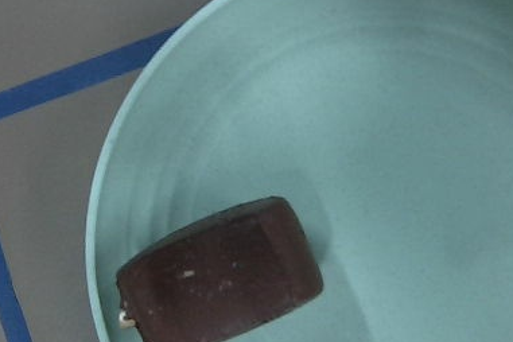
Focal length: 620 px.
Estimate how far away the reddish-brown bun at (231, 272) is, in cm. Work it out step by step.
Real span ≈ 6.3 cm
Opposite edges: (124, 318), (306, 241)
Span in pixels = √((306 - 124)² + (318 - 241)²) = 198 px
Distance from the camera = focal length × real span / span in pixels = 620 × 6.3 / 198 = 19.7 cm
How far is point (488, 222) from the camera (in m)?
0.214
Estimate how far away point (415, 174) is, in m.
0.217
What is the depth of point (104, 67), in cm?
23.4
